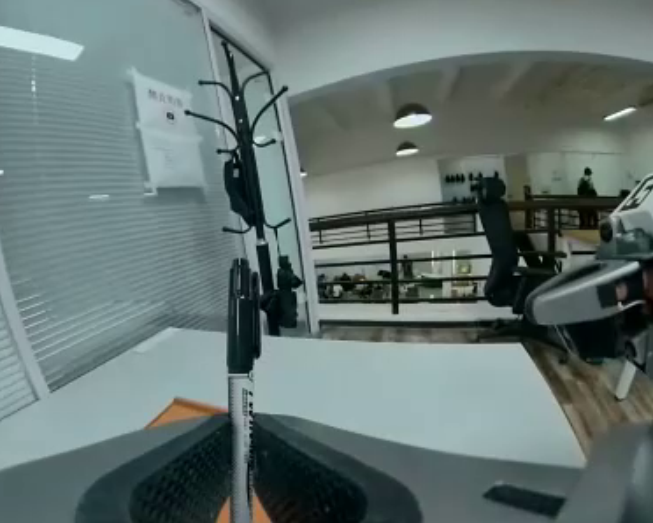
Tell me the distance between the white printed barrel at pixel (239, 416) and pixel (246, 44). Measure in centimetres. Close to 232cm.
